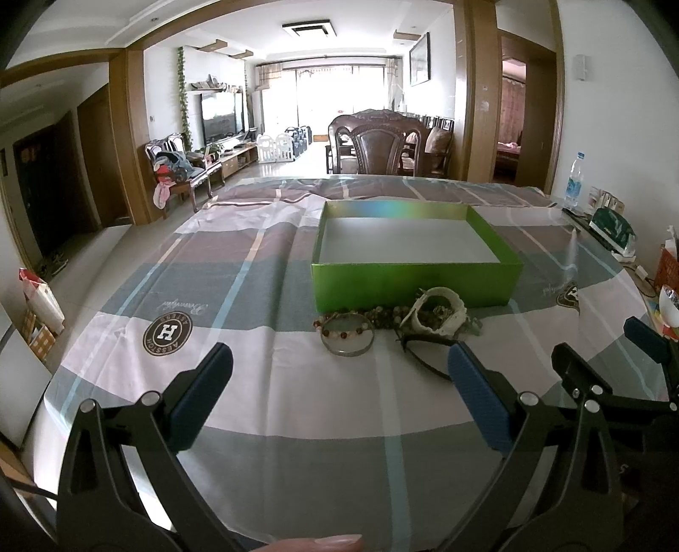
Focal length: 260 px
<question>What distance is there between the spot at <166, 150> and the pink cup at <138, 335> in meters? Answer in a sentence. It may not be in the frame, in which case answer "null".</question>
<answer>null</answer>
